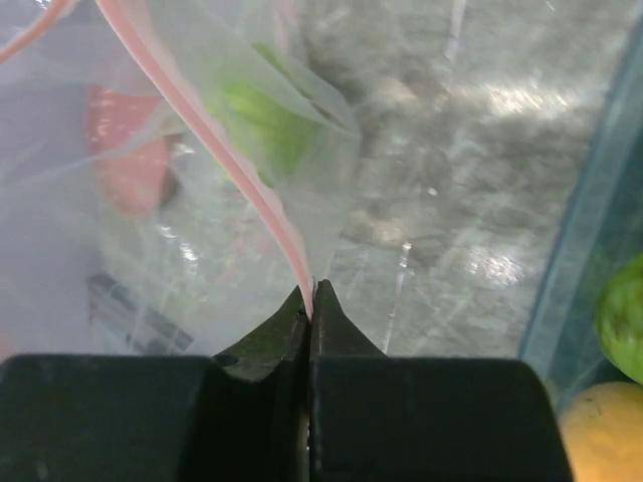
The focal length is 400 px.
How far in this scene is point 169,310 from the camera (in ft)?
1.71

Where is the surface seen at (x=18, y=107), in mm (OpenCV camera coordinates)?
(-403, -170, 507)

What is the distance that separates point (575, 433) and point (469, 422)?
0.21 metres

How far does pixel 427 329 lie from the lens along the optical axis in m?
0.29

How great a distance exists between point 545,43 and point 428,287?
0.546 ft

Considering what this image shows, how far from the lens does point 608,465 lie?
17.3cm

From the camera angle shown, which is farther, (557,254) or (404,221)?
(404,221)

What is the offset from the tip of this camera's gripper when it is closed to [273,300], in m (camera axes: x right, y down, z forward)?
(-0.050, 0.043, 0.242)

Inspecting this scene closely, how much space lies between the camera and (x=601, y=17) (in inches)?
7.86

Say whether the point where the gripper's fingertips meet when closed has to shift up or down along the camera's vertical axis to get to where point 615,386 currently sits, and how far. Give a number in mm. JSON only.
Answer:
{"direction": "down", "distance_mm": 54}

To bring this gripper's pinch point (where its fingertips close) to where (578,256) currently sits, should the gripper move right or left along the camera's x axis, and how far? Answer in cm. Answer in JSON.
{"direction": "right", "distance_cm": 10.7}

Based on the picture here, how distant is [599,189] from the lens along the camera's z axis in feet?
0.50

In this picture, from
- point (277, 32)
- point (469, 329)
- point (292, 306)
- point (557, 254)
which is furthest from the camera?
point (277, 32)

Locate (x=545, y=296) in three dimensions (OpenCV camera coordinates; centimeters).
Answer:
(9.3, 2.5, 16.9)

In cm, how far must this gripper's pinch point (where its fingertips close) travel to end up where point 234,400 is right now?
10.5

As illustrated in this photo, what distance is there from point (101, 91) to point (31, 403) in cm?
56.5

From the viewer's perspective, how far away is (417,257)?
287 mm

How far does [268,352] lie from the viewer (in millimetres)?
80

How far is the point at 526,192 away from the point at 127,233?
0.51m

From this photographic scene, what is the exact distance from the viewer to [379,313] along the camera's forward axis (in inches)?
12.43

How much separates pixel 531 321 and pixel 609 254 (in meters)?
0.08

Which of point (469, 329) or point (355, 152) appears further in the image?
point (355, 152)

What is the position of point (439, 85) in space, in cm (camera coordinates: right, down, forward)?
(7.2, -9.9, 25.5)

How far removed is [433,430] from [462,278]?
0.25 metres

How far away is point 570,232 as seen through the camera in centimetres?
15.8

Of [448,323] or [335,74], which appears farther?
[335,74]

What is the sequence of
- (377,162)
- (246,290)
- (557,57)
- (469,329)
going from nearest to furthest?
1. (557,57)
2. (469,329)
3. (377,162)
4. (246,290)
